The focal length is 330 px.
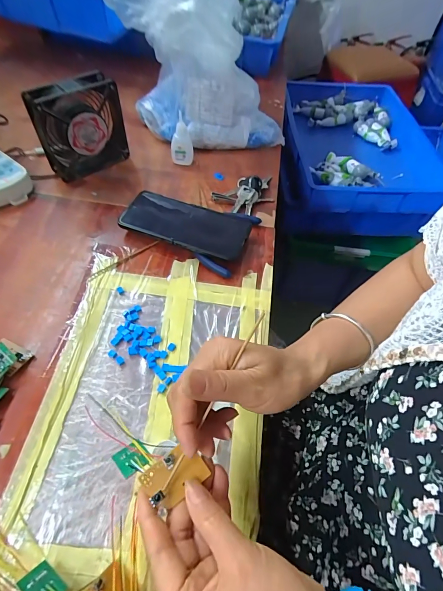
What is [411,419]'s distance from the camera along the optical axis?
0.208 meters

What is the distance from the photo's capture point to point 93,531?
27.2 cm

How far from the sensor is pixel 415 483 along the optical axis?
7.56 inches

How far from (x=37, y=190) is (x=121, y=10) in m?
0.361

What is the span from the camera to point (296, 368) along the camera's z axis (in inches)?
9.61

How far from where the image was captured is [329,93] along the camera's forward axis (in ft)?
3.992

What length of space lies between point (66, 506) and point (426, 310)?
334 millimetres

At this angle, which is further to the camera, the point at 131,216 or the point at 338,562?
the point at 131,216

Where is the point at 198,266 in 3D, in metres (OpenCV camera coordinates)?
(-0.031, -0.040, 0.444)

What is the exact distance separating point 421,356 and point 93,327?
328mm

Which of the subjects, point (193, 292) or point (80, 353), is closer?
point (80, 353)

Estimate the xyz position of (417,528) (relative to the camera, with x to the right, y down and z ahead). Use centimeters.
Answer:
(11.0, 13.0, 18.3)

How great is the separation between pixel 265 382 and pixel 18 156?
64.0 centimetres

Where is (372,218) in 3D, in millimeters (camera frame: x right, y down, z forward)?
(414, -211, 897)

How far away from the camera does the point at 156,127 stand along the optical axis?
0.625 m

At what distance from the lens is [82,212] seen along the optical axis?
0.510m

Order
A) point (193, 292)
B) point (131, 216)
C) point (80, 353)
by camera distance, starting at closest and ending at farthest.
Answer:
point (80, 353) → point (193, 292) → point (131, 216)

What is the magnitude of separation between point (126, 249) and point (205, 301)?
0.467 ft

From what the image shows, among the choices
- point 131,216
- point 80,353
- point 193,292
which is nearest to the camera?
point 80,353

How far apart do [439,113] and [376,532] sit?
2265 mm

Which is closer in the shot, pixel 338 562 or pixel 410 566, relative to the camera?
pixel 410 566

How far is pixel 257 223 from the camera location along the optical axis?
485mm

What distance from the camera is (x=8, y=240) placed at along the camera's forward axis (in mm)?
465
